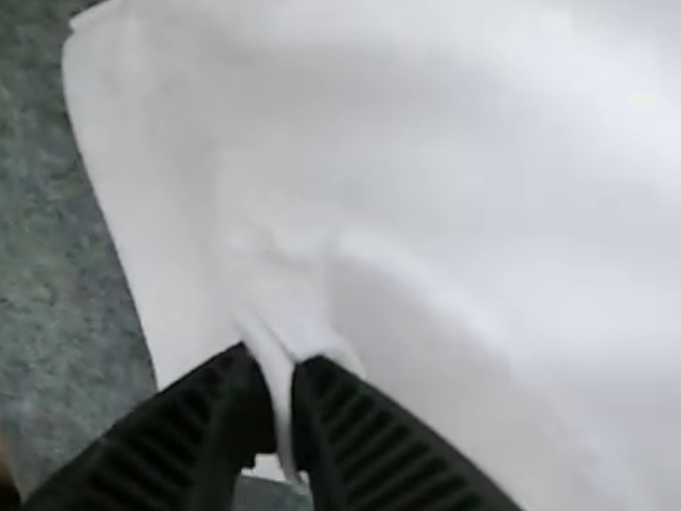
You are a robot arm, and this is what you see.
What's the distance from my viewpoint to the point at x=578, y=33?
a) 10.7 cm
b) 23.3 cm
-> a) 10.7 cm
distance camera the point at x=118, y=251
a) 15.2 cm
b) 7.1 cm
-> a) 15.2 cm
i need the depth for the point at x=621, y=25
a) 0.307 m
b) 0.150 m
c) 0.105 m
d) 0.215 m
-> c) 0.105 m
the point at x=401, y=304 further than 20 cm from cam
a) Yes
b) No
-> b) No
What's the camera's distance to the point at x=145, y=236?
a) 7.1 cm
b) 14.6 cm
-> b) 14.6 cm
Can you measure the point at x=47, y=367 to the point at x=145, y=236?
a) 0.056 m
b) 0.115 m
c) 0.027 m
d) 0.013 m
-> a) 0.056 m
